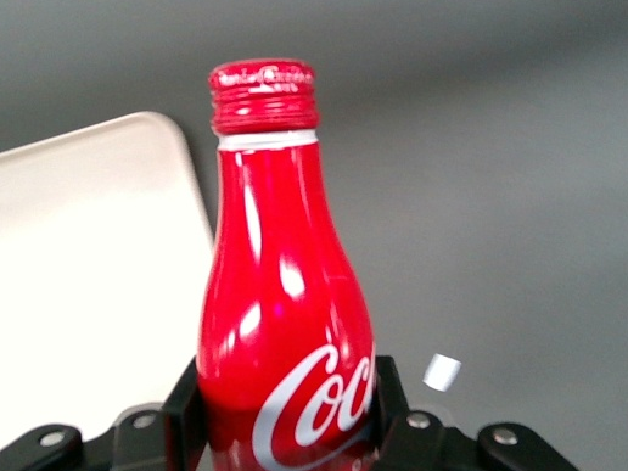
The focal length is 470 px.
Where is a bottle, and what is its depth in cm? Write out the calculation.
Pixel: (285, 343)
Edges: (208, 284), (358, 284)
Span in the image = 358 - 208 = 150 px
Physical span: about 4.0 cm
Distance from the camera = focal length * physical span / span in the image = 470 * 4.0 / 150 = 12.5 cm
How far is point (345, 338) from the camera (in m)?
0.120
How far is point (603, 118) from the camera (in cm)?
39.5
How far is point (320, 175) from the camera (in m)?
0.126
